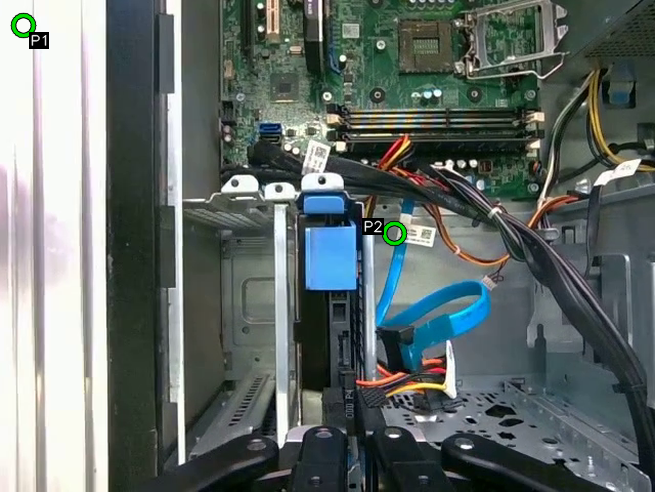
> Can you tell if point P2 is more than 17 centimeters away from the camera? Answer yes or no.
yes
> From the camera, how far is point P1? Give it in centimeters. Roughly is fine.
Close to 33 centimeters.
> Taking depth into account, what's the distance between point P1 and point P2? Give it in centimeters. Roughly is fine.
Straight line: 35 centimeters.
